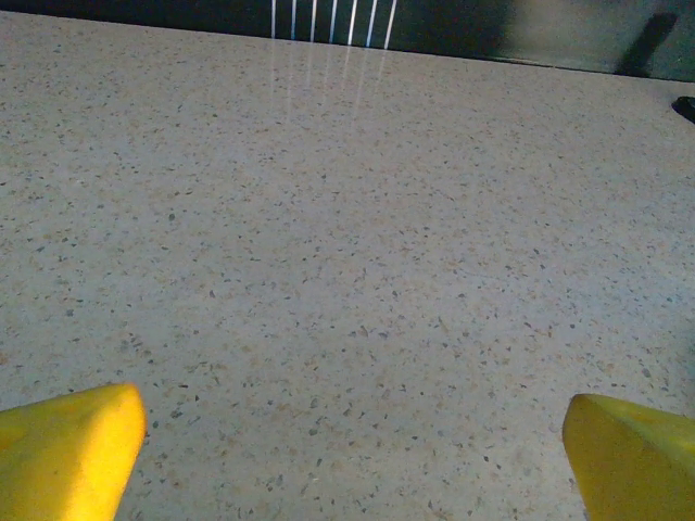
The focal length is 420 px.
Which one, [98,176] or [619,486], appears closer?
[619,486]

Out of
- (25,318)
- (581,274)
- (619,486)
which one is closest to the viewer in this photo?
(619,486)

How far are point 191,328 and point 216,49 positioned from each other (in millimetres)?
280

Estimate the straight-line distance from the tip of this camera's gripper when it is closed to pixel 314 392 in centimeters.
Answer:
8.7

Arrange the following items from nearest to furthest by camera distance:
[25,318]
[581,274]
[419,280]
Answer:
[25,318]
[419,280]
[581,274]

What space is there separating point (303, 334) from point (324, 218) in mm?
78

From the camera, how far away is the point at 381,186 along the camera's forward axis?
0.895 ft

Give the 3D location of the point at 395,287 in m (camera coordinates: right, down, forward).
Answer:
(0.025, 0.014, 0.220)

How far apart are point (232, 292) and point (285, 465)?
0.08 metres

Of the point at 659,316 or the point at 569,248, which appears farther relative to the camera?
the point at 569,248

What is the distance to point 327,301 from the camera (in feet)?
0.68

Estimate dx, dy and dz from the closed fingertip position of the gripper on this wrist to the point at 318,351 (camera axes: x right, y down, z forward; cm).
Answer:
(-1.4, 0.7, 9.6)

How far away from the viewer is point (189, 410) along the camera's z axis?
6.44 inches

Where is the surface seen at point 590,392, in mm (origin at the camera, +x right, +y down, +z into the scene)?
(113, 62, 195)

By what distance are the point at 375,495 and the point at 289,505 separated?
0.03 metres

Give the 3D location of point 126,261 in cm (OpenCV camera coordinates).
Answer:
(-10.8, 0.1, 20.6)

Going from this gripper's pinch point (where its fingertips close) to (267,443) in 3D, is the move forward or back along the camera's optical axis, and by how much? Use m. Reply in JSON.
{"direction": "forward", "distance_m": 0.067}

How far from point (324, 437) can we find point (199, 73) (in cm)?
29.5

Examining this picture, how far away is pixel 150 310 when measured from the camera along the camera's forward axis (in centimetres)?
19.0

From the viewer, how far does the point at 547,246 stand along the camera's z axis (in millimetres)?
258

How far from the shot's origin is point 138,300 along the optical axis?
0.631 feet

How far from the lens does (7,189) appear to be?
22.4cm

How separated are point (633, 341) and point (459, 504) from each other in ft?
0.44

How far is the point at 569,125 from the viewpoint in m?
0.37

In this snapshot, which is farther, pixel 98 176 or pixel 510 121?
pixel 510 121

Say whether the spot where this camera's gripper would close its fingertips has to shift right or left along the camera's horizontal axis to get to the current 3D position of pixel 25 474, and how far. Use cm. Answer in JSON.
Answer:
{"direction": "left", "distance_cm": 5.0}

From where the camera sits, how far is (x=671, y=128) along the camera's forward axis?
395mm
